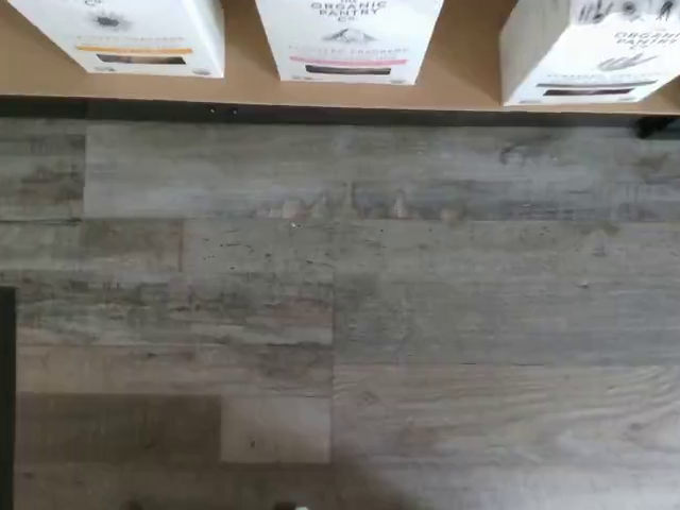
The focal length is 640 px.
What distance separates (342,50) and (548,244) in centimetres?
29.1

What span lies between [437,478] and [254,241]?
0.291 metres

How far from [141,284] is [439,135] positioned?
33.0cm

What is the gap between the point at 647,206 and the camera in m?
0.641

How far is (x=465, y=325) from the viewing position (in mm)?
630

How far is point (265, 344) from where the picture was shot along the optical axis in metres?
0.627

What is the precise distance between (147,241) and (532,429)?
419 mm

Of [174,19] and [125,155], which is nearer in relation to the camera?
[174,19]

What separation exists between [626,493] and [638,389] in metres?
0.101

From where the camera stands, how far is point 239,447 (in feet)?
2.040

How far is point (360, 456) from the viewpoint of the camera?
0.622 meters

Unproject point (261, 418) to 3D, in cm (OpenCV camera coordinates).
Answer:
(-8.5, 14.7, 62.3)

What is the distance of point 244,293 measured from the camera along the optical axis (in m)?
0.630

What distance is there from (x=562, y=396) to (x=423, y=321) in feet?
0.503

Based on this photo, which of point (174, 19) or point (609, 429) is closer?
point (174, 19)

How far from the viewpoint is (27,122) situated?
63.7cm

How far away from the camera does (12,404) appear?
24.53 inches

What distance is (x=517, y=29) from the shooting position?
50.5 centimetres

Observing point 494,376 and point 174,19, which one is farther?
point 494,376

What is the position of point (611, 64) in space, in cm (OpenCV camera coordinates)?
(18.7, -14.4, 46.0)

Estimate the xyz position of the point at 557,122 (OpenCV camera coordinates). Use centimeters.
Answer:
(20.5, -14.2, 63.5)
